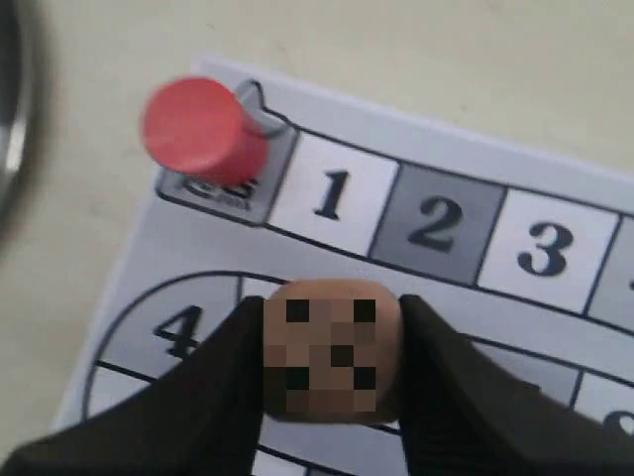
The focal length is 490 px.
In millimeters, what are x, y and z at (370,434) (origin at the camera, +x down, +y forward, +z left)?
(90, 204, -23)

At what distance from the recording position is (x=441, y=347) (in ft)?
0.292

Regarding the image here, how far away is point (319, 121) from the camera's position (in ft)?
0.713

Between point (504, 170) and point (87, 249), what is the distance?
186 millimetres

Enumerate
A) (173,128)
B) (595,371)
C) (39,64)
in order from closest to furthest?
1. (173,128)
2. (595,371)
3. (39,64)

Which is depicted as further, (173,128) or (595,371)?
(595,371)

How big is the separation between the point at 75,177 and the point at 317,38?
126mm

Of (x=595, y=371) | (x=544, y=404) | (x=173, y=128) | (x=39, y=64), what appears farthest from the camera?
(x=39, y=64)

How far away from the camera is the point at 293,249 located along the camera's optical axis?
21.3 cm

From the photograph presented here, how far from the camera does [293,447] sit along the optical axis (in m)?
0.206

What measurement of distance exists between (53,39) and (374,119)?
0.153 meters

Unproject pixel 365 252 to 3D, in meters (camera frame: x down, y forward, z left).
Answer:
(0.015, 0.211, -0.021)

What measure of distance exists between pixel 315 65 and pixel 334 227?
0.073 m

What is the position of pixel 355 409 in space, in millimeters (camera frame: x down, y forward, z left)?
(40, 102, -8)

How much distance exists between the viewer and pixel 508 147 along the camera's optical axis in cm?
21.1

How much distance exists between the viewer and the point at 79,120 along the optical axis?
22.4 cm

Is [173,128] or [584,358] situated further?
[584,358]

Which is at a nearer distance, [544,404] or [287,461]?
[544,404]

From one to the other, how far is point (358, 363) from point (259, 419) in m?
0.025

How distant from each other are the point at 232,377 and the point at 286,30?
0.180 metres

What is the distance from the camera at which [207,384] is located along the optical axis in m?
0.076

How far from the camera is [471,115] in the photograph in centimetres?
21.3

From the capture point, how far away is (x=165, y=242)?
0.217 metres
